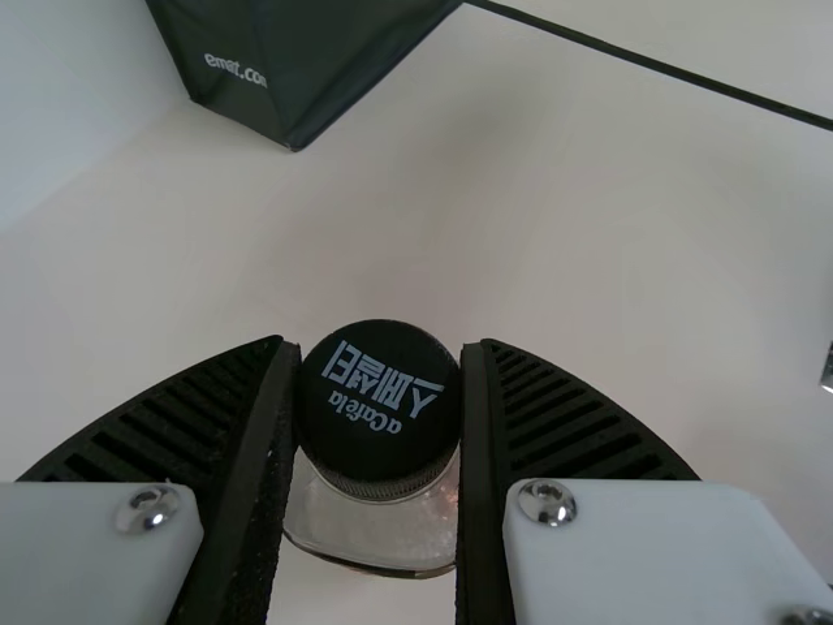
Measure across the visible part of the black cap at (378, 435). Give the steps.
Actual size ≈ 4.1 cm
Endpoints: (378, 320), (378, 499)
Size in the image = 499 - 320 = 179 px
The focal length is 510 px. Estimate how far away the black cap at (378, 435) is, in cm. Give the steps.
Depth = focal length · actual size / size in the image = 510 · 4.1 / 179 = 11.7 cm
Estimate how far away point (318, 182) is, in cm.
41.9
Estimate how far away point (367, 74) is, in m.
0.472
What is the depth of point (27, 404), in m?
0.325
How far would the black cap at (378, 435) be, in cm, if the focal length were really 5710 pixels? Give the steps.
Depth = focal length · actual size / size in the image = 5710 · 4.1 / 179 = 130.8 cm
